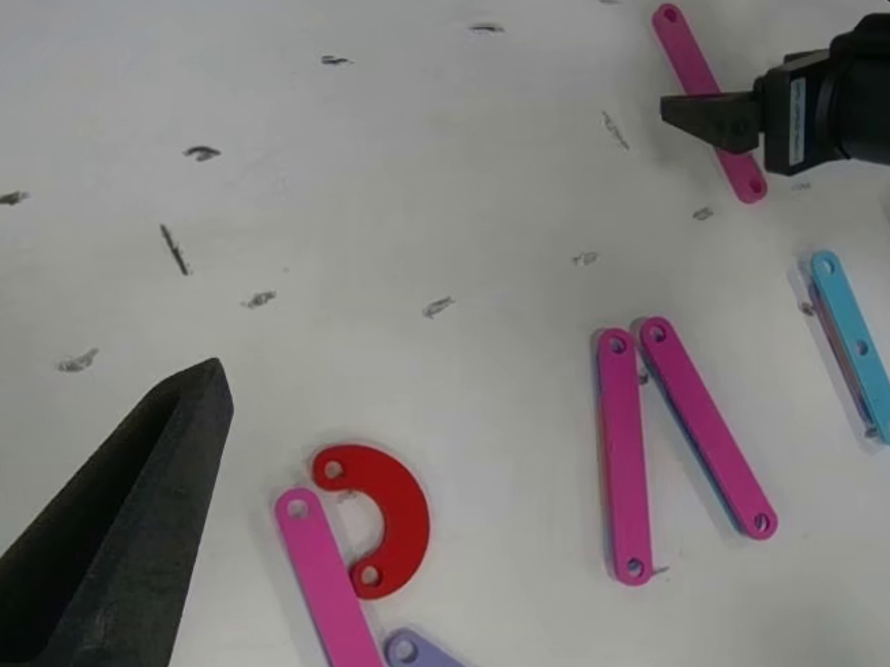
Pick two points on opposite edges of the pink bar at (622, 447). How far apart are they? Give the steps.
Real size ≈ 13.1 cm
Edge pixels: (612, 328), (634, 585)
Size in pixels = √((634 - 612)² + (585 - 328)²) = 258 px
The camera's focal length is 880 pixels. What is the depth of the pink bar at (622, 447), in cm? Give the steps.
Depth = focal length × real size / size in pixels = 880 × 13.1 / 258 = 44.7 cm
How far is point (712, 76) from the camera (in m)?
0.518
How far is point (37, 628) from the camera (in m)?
0.079
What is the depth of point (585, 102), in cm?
49.1
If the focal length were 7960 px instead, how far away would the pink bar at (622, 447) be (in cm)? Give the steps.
Depth = focal length × real size / size in pixels = 7960 × 13.1 / 258 = 404.2 cm
